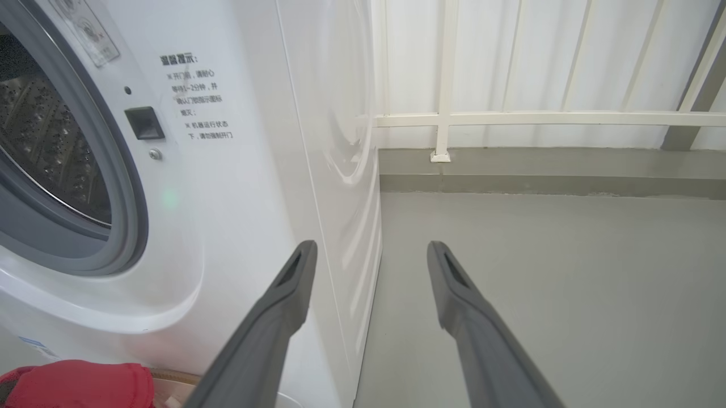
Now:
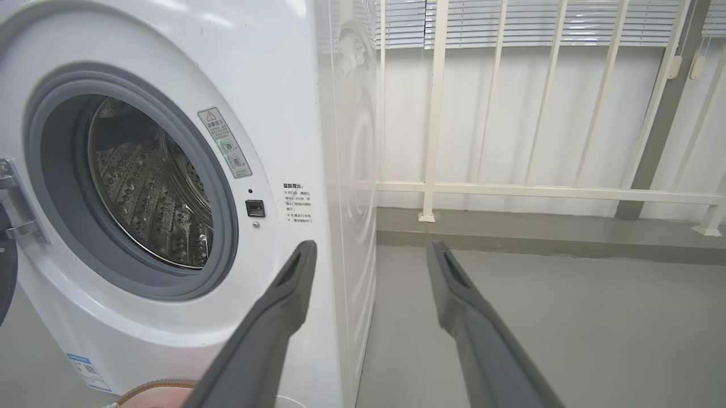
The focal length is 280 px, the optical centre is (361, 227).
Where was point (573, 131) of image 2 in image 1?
[623, 38]
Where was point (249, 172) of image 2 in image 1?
[115, 52]
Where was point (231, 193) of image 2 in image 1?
[103, 100]
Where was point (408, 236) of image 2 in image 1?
[419, 179]
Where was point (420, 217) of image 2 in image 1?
[432, 157]
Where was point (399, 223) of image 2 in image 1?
[408, 166]
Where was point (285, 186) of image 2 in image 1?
[164, 61]
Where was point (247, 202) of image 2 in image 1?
[129, 112]
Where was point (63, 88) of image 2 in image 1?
out of view
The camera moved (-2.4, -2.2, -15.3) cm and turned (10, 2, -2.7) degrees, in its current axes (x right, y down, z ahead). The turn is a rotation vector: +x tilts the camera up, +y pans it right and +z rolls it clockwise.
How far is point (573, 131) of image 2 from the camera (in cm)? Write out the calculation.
In image 1: (623, 38)
Lens distortion: too large to triangulate
Depth ≈ 119.0 cm
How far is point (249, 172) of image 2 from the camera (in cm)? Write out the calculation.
In image 1: (115, 52)
Lens distortion: too large to triangulate
Depth ≈ 33.4 cm
